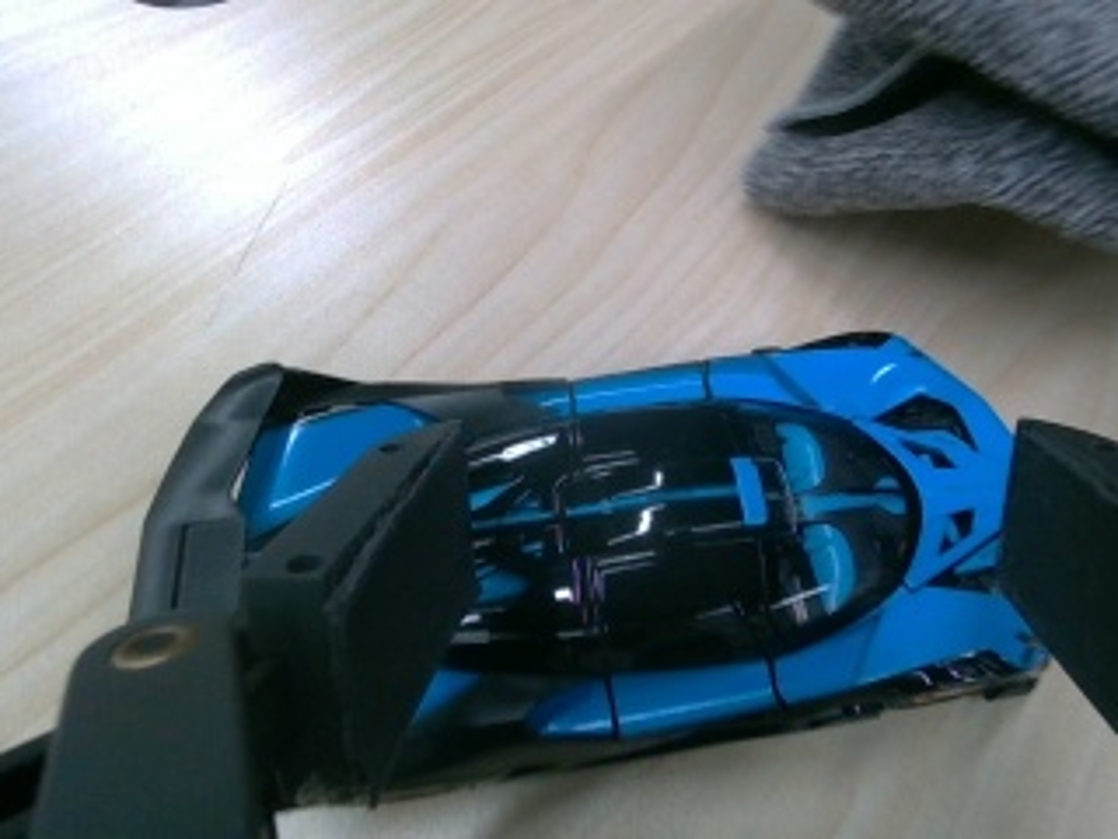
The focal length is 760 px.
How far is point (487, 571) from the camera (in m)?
0.111
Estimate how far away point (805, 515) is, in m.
0.122
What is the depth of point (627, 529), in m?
0.114
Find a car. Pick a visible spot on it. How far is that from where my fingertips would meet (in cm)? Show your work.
Where the fingertips would meet: at (725, 470), depth ≈ 11.4 cm
Car: at (738, 505), depth ≈ 11.7 cm
Forward = object depth − fingertip depth = 11.7 − 11.4 = 0.3 cm
Right of the fingertips ≈ 0.2 cm
Down from the fingertips ≈ 0.6 cm
Straight-line distance = √(forward² + right² + down²) = √(0.3² + 0.2² + 0.6²) = 0.7 cm
